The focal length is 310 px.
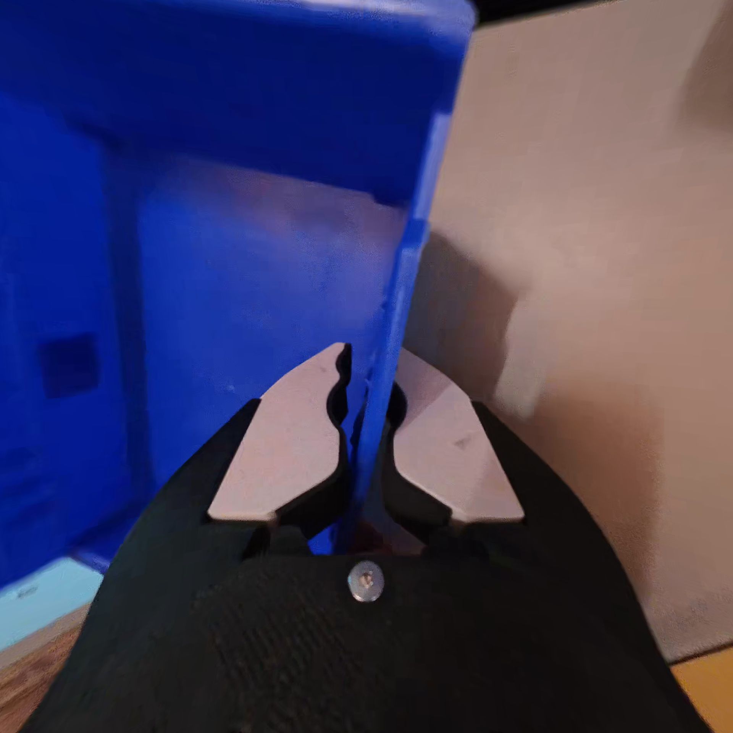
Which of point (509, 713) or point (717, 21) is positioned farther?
point (717, 21)

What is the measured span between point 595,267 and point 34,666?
3.241ft

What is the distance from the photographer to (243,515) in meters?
0.064

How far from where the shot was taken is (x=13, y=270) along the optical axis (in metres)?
0.157

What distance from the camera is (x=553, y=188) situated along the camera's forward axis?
0.465 feet

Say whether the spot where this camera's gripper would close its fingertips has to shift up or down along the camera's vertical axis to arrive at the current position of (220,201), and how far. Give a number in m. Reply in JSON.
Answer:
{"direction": "up", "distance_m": 0.082}

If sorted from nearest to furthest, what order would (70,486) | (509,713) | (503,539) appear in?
(509,713), (503,539), (70,486)

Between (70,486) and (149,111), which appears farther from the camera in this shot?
(70,486)

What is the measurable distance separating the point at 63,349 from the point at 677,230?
0.314 meters

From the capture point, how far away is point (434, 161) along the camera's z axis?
7.8cm

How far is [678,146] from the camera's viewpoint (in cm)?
11.9

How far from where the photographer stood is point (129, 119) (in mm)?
142

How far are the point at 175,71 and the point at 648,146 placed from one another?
17.6cm

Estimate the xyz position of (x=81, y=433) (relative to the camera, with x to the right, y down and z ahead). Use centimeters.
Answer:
(-18.8, 4.4, 20.3)

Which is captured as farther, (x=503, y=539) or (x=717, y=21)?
(x=717, y=21)

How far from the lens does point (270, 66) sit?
83 millimetres

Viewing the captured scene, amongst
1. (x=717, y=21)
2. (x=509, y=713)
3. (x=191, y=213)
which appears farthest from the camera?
(x=191, y=213)

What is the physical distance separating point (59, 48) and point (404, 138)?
116 mm

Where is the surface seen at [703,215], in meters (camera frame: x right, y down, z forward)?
(0.129, -0.058, 0.118)

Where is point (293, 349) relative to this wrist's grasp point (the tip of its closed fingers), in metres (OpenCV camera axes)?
(-0.043, -0.002, 0.037)

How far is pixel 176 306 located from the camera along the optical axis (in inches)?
7.60

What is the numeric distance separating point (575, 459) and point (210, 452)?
157 mm

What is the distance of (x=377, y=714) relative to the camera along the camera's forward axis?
0.038 m

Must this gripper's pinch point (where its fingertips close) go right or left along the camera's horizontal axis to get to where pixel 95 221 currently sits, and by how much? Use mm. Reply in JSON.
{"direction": "left", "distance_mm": 161}

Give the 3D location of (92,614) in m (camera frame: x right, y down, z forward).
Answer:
(-0.044, 0.040, 0.049)

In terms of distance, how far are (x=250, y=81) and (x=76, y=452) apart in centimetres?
23.7

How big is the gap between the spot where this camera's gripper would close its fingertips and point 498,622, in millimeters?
111
